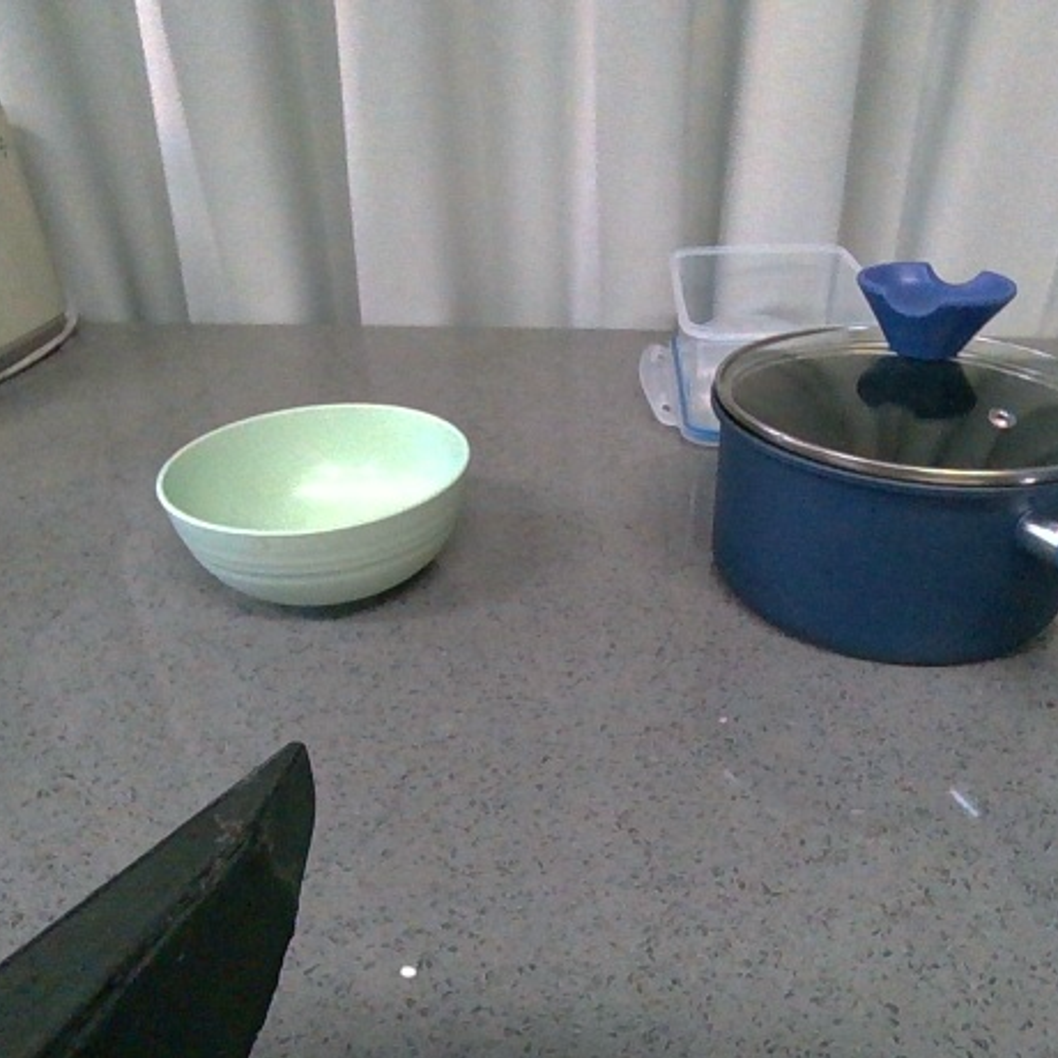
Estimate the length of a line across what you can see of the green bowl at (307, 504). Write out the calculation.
Actual span ≈ 12.2 cm
Opposite edges: (162, 504), (458, 504)
Span in pixels = 458 - 162 = 296 px
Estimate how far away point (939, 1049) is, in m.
0.232
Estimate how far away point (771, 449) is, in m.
0.348
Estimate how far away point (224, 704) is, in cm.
34.9
